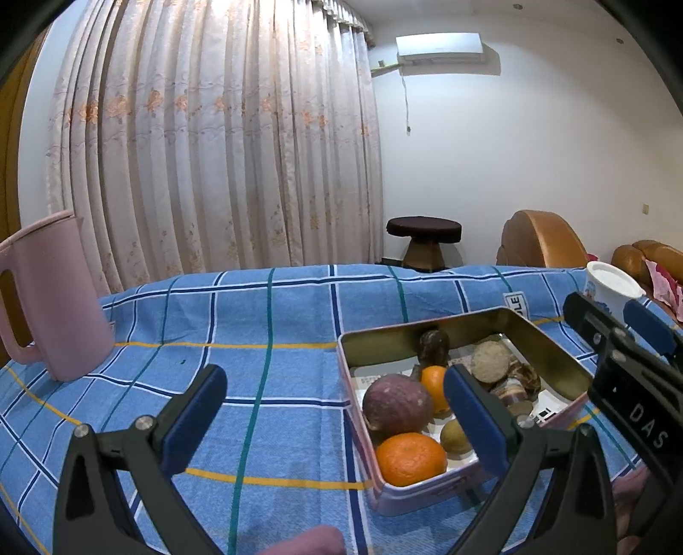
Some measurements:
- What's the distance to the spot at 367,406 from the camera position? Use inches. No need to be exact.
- 6 in
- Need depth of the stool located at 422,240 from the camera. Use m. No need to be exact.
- 1.90 m
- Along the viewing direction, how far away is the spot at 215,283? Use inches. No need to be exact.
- 13 in
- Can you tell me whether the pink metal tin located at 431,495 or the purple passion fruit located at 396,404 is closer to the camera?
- The pink metal tin
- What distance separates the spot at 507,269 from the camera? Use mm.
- 313 mm
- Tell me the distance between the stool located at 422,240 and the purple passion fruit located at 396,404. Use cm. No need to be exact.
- 192 cm
